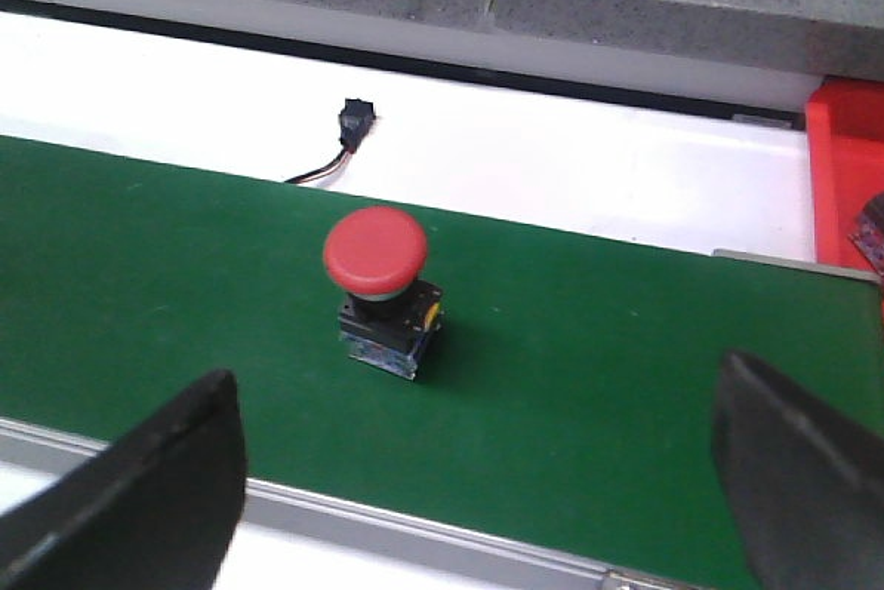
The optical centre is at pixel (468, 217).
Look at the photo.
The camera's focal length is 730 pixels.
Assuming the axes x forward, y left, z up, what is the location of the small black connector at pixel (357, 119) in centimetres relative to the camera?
49.3, 7.6, 6.6
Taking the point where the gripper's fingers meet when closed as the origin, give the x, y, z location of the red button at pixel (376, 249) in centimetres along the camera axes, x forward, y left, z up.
13.7, 3.5, 2.1
